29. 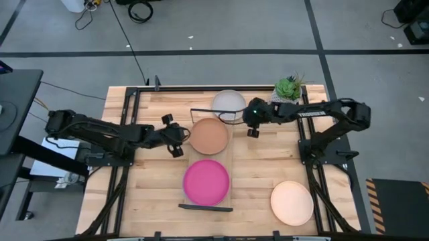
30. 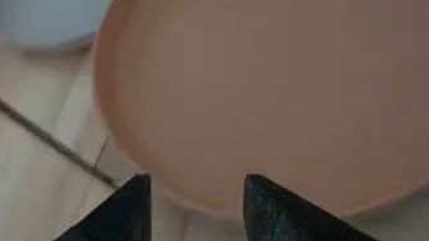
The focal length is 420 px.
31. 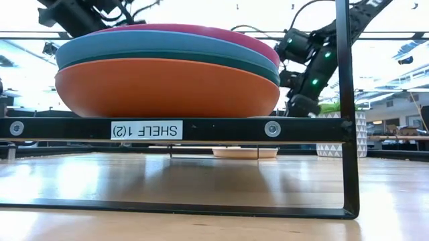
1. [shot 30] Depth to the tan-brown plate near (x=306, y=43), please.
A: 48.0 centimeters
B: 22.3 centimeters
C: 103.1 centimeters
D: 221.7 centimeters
B: 22.3 centimeters
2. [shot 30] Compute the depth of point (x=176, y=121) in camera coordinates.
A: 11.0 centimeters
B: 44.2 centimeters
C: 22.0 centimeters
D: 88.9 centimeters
C: 22.0 centimeters
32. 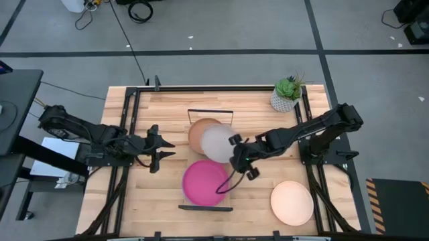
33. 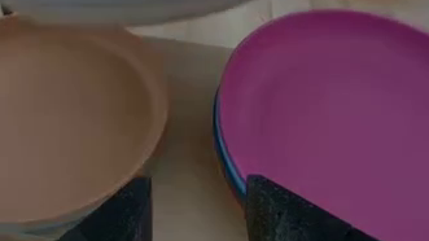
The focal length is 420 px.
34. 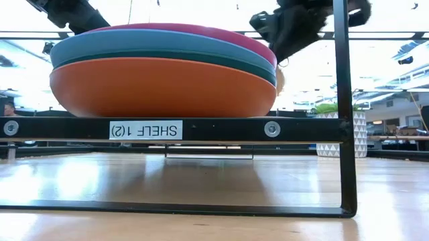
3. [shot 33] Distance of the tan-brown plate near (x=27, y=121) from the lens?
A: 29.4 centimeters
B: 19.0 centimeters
A: 29.4 centimeters
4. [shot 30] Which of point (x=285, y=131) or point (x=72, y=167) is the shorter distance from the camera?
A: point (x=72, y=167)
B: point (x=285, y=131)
B: point (x=285, y=131)
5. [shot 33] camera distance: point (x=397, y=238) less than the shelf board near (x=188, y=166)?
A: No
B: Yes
B: Yes
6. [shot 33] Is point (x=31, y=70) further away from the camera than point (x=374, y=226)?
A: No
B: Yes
B: Yes
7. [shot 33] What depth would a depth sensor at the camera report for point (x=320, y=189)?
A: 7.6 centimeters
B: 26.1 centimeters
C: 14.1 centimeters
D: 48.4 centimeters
B: 26.1 centimeters
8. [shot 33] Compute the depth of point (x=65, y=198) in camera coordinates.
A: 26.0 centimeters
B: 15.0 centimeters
A: 26.0 centimeters
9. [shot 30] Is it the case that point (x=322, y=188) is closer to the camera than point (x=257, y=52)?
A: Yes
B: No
A: Yes
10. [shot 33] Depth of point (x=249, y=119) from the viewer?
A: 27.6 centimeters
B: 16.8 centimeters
A: 27.6 centimeters
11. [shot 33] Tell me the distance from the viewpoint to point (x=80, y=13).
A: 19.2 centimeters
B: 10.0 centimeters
A: 19.2 centimeters
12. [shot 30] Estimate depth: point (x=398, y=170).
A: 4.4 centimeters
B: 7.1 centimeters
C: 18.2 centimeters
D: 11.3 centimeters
C: 18.2 centimeters
